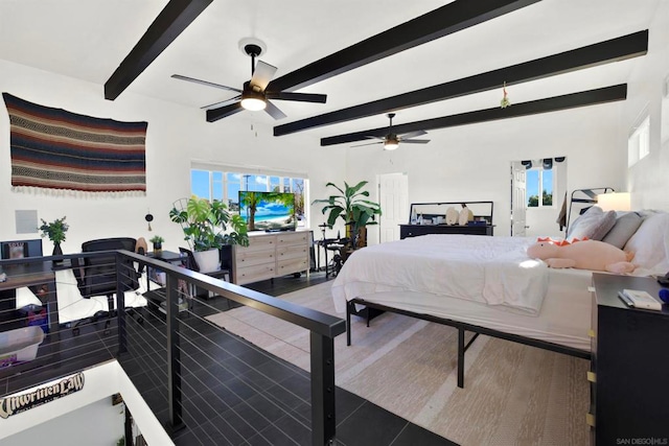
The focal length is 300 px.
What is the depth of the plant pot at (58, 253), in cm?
300.4
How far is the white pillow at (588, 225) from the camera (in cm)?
226.7
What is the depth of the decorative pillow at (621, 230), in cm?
210.5
